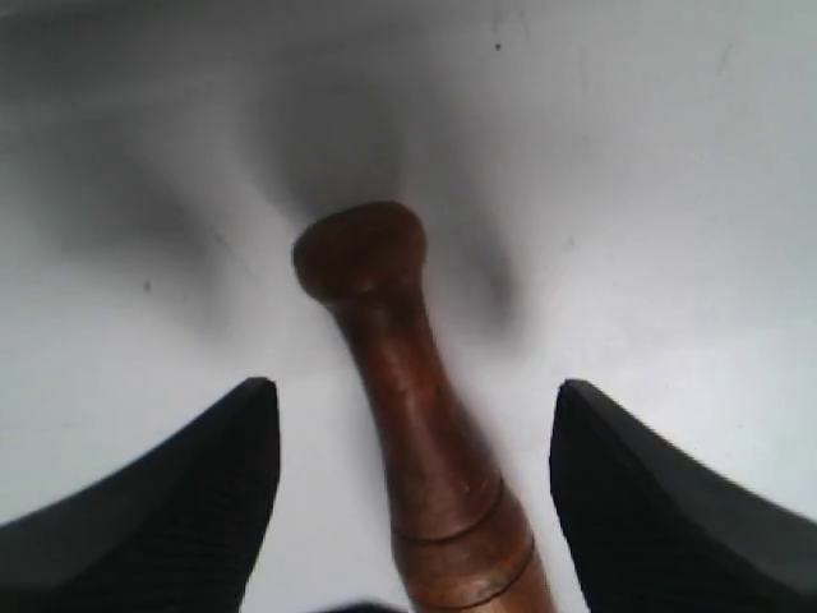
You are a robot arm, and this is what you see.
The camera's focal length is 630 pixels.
Quick one: in the hand's frame, is the pestle @ (416, 434) up or down from the tool line, and how far?

2 mm up

How far from the camera would you say the pestle @ (416, 434) is?

124 mm

